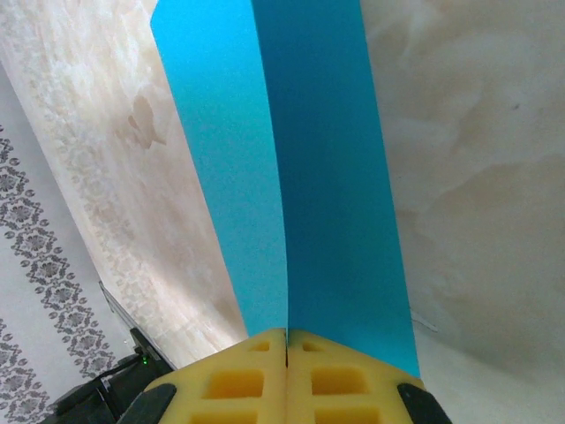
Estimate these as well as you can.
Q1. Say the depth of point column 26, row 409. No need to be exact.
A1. Estimated at 67 centimeters.

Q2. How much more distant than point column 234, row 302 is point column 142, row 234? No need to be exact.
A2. Around 9 centimeters, I think.

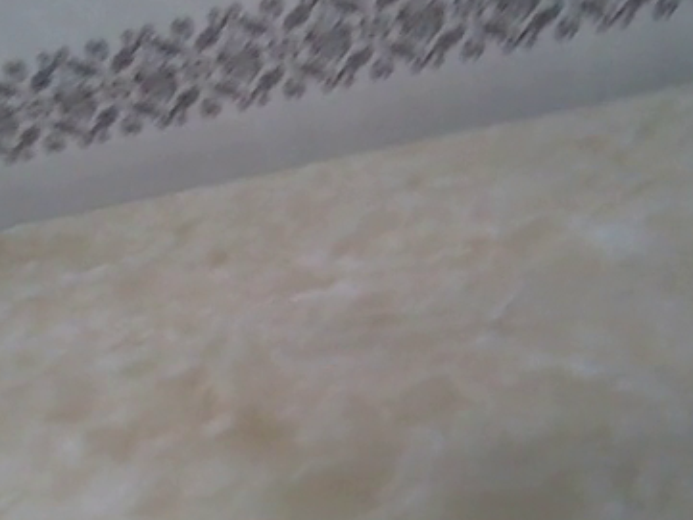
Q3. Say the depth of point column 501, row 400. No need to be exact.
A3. Estimated at 35 centimeters.

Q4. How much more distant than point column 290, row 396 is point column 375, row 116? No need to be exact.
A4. Around 16 centimeters, I think.

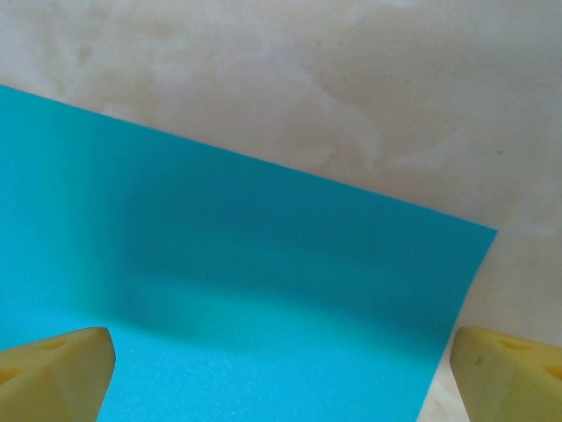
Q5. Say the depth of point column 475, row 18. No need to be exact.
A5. Estimated at 9 centimeters.

